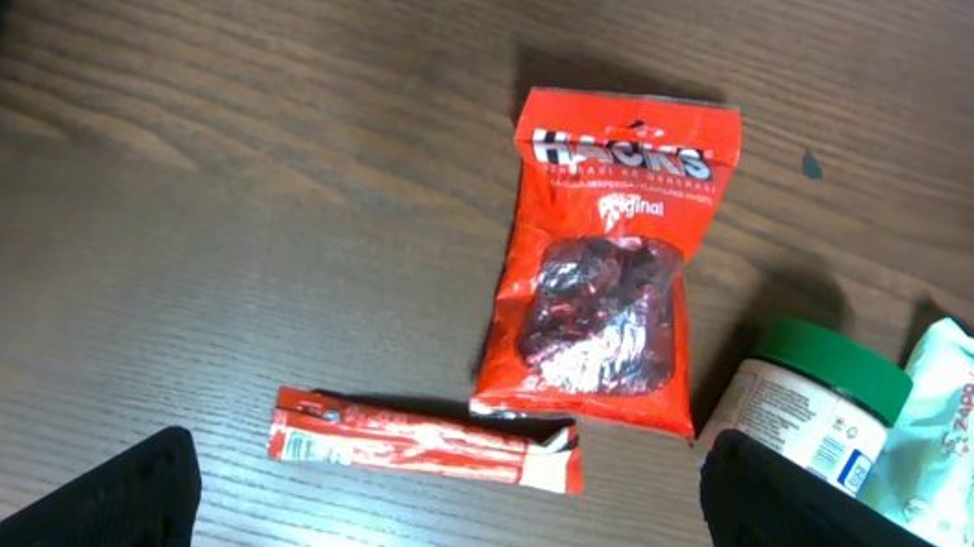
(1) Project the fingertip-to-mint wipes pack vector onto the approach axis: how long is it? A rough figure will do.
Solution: ~143 mm.
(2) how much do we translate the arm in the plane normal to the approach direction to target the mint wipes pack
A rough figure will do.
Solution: 241 mm to the right, then 165 mm down.
